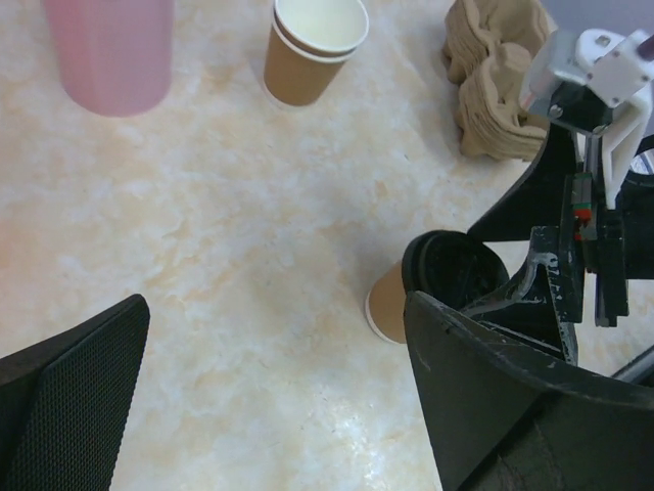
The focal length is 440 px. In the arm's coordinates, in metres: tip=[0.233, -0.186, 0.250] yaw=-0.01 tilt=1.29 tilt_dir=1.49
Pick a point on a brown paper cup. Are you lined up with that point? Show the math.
Brown paper cup: at (387, 296)
Going straight down, the gripper lands at: (206, 382)
Offset right in the image: about 0.139 m
Offset up in the image: about 0.066 m
Image right, in the arm's axes = (cos(yaw), sin(yaw)) = (cos(-0.01), sin(-0.01)) = (1.000, -0.010)
Image up, in the arm's axes = (-sin(yaw), cos(yaw)) = (0.010, 1.000)
Move = offset right * image right + offset up * image up = 0.139 * (1.000, -0.010) + 0.066 * (0.010, 1.000) = (0.140, 0.065) m
New position = tip + move = (0.233, -0.186) + (0.140, 0.065) = (0.373, -0.121) m
Distance to move = sqrt(0.140^2 + 0.065^2) = 0.154 m
Lined up (within 0.02 m)? 0.154 >= 0.02, so no
